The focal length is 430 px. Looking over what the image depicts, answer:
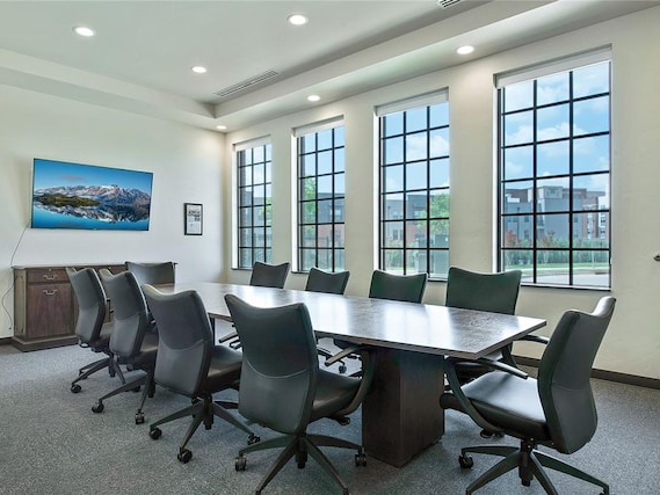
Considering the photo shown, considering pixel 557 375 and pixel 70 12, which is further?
pixel 70 12

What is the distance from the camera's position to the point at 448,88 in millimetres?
4711

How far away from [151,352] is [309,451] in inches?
56.5

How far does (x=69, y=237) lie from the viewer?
5.52 meters

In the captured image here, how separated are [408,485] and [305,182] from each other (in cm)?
483

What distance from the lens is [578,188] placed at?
4048 millimetres

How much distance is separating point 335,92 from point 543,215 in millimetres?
2842

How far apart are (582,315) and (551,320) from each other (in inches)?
103

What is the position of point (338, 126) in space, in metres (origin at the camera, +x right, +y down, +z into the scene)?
(0.11, -1.63, 5.86)

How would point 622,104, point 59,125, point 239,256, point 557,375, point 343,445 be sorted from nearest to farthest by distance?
point 557,375, point 343,445, point 622,104, point 59,125, point 239,256

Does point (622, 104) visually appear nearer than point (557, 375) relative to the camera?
No

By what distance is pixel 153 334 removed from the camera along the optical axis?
345cm

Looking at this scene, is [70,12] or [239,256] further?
[239,256]

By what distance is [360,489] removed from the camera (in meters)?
2.10

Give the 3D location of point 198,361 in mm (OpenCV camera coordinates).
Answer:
(-721, 624, 2361)

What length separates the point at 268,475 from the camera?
81.4 inches

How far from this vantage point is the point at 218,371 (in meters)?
2.53

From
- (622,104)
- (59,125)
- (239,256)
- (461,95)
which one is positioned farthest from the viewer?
(239,256)

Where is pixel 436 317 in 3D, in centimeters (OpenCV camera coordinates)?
(66, 43, 268)

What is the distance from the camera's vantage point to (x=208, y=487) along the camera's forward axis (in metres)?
2.12

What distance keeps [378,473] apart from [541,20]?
12.3ft

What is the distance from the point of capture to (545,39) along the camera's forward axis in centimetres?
403

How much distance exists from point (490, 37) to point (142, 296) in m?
3.71
